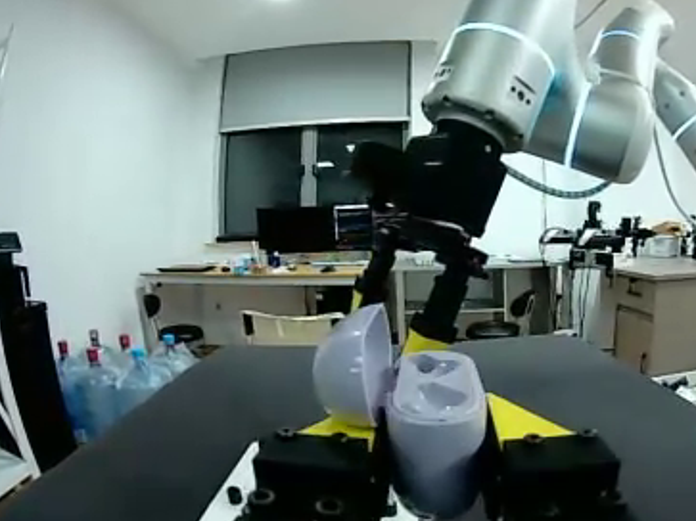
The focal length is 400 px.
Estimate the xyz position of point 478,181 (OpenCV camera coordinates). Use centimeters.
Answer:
(9.6, -6.0, 28.7)

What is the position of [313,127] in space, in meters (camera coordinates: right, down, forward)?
(-0.301, -1.044, 3.086)

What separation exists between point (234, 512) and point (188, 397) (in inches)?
10.51

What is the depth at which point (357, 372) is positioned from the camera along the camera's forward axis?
9.4cm

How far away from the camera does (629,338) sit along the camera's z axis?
1.583 metres

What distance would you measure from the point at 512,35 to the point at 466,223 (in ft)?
0.511

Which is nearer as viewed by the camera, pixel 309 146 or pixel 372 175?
pixel 372 175

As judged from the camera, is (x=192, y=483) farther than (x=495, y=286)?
No

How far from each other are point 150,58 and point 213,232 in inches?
57.67

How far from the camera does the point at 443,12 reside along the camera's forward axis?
2.338m

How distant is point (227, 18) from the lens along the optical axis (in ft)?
7.787

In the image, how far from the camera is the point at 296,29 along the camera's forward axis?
8.723 ft

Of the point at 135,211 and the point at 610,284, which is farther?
the point at 135,211

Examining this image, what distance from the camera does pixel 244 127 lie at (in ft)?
10.265

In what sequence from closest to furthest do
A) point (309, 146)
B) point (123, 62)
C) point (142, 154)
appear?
point (123, 62) < point (142, 154) < point (309, 146)

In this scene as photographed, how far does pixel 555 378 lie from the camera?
0.480m

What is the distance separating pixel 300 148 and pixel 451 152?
2.998 m

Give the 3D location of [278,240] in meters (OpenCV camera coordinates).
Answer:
(-0.494, -0.139, 2.846)

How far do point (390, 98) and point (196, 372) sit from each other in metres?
2.802

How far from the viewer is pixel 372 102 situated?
2965 millimetres

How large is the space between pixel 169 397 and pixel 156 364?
53.22 inches

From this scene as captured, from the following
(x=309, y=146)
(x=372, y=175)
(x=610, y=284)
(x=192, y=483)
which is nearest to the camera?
(x=372, y=175)

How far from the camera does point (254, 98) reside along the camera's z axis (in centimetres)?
310.1
